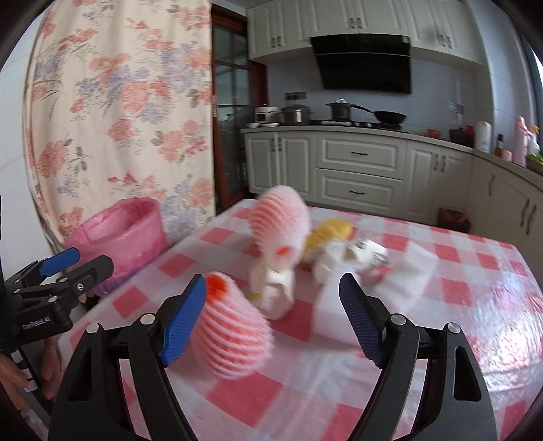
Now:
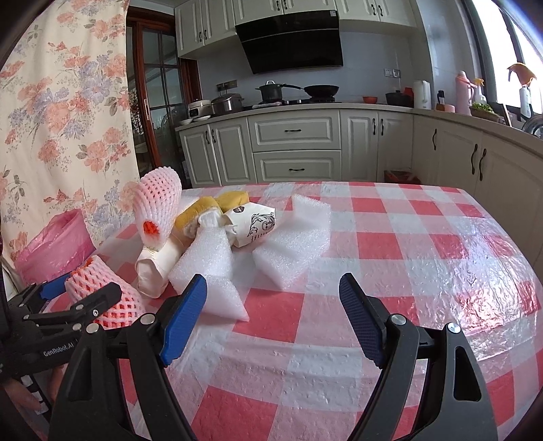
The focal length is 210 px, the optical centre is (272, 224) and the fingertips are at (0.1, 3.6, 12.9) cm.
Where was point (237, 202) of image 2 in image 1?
[346, 233]
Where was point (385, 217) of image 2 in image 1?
[460, 267]
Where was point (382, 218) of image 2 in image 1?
[458, 268]
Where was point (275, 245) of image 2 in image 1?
[395, 284]
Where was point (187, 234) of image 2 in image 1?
[306, 259]
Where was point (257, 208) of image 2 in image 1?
[376, 248]
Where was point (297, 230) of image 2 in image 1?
[410, 274]
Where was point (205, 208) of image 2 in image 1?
[330, 239]
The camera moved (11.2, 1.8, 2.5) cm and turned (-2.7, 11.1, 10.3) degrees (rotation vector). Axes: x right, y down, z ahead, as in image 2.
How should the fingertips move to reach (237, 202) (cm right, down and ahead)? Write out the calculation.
In image 1: (346, 233)
Lens distortion: small
Without the rotation = (346, 233) rotated by (2.7, -11.1, -10.3) degrees = (302, 214)
Parallax in x = 302 - 237 = 65 px
Pixels from centre = 302 - 272 = 30 px
Depth = (focal length × move right - pixels from centre × move ahead) / parallax = (210 × 11.2 - 30 × 2.5) / 65 = (2352 - 75) / 65 = 2277 / 65 = 35.0 cm
Right of the camera ≈ -6.1 cm
Down from the camera ≈ -3.7 cm
Offset = (right, down, depth) - fingertips = (-6.1, -3.7, 35.0) - (0.1, 3.6, 12.9) = (-6.2, -7.3, 22.1) cm
Would the fingertips close on that exact spot? no
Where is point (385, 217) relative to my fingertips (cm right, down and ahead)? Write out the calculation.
In image 1: (460, 267)
Lens distortion: too large to triangulate
Depth by eye ≈ 29.5 cm
Right of the camera ≈ 17.6 cm
Down from the camera ≈ -1.1 cm
Offset = (right, down, depth) - fingertips = (17.6, -1.1, 29.5) - (0.1, 3.6, 12.9) = (17.5, -4.7, 16.6) cm
Would the fingertips close on that exact spot? no
